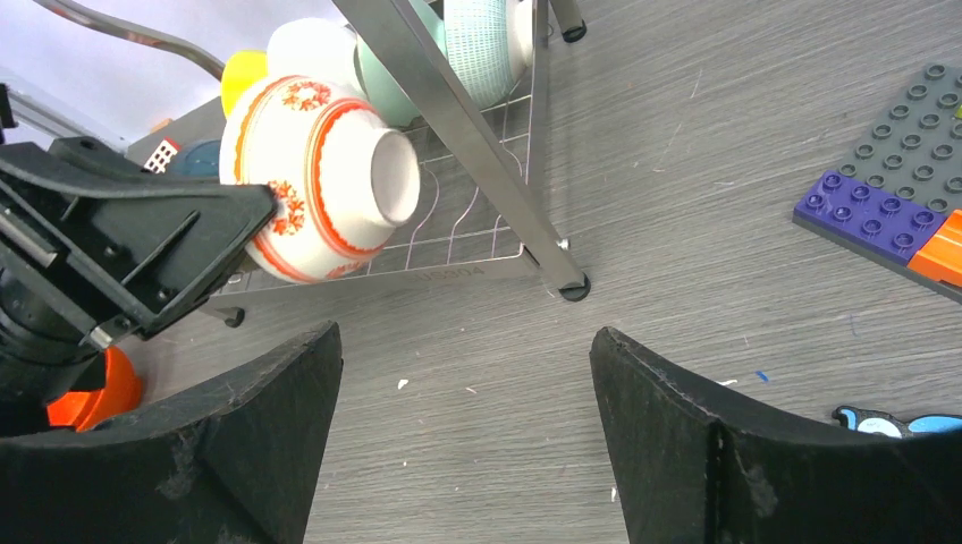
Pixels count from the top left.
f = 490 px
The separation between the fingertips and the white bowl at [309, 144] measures 0.129 m.
